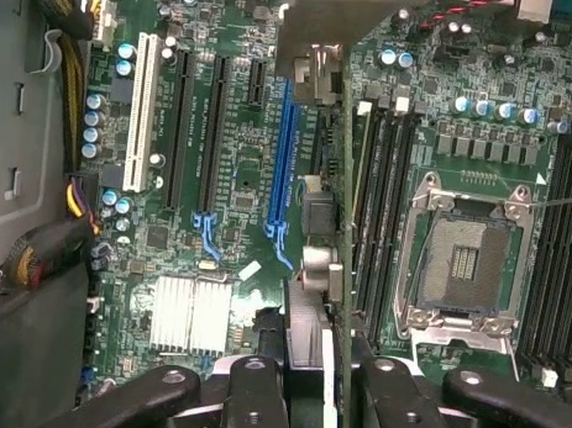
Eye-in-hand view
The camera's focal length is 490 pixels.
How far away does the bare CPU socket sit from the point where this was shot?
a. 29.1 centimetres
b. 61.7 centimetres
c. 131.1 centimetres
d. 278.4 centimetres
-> a
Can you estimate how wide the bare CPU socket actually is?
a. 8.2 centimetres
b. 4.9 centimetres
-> b
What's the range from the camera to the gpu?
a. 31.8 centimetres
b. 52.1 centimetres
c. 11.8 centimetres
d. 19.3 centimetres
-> c
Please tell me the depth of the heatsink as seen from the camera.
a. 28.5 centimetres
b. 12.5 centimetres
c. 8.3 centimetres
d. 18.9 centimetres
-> a
